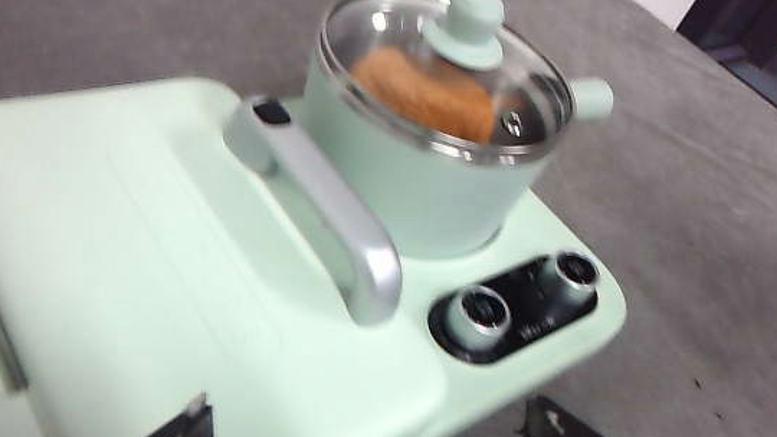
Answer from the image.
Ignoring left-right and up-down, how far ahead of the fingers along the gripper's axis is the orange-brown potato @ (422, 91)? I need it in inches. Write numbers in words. eleven inches
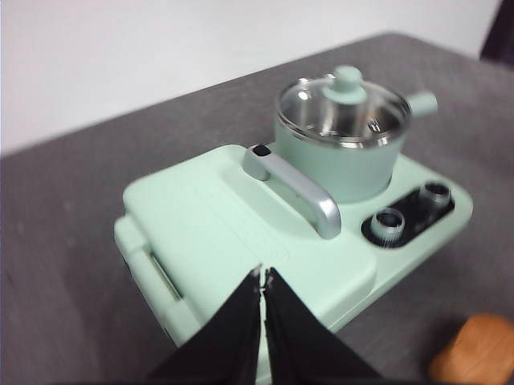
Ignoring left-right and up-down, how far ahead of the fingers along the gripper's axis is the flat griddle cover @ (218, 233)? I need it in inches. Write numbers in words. nine inches
